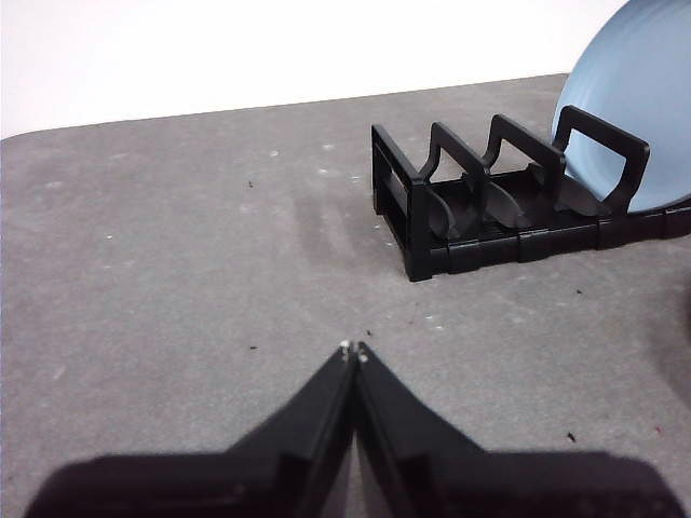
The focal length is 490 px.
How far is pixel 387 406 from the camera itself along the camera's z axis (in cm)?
9.3

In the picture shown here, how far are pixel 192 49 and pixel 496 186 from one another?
503mm

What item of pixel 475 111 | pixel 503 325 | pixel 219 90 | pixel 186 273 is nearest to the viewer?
pixel 503 325

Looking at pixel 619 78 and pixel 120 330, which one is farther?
pixel 619 78

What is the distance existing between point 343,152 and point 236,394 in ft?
1.195

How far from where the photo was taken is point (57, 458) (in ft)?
0.797

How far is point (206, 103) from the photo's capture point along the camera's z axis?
73.4 cm

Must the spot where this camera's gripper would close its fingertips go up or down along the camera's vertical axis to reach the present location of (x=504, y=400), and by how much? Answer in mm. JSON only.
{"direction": "down", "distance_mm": 48}

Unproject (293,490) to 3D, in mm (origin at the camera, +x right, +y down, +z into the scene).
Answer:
(-8, 29, 62)

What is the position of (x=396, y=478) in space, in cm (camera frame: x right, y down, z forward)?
(0.6, 3.3, 7.3)

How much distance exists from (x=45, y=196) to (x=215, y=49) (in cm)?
32.7

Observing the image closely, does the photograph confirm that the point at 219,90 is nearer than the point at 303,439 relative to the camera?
No

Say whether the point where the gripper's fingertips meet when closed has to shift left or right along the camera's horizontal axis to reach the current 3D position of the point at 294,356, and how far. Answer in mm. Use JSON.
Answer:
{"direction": "left", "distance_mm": 36}

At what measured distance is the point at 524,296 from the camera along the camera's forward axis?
33.3 centimetres

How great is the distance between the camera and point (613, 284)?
33.8 centimetres

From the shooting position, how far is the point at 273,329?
12.41 inches

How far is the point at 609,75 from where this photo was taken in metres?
0.443

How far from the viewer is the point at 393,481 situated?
2.96 inches

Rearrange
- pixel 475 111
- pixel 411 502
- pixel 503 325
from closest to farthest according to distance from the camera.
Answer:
1. pixel 411 502
2. pixel 503 325
3. pixel 475 111

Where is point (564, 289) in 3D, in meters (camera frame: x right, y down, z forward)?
(0.143, 0.020, 0.336)

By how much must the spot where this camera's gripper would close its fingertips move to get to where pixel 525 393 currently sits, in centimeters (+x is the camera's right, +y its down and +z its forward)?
(9.1, 4.4, 13.0)

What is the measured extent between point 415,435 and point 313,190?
1.383 feet

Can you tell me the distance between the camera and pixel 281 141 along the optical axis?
60.8 cm

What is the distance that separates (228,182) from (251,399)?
301 mm

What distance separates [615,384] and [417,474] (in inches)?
9.70

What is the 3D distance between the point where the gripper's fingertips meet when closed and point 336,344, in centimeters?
17.1

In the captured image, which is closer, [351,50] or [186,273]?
[186,273]
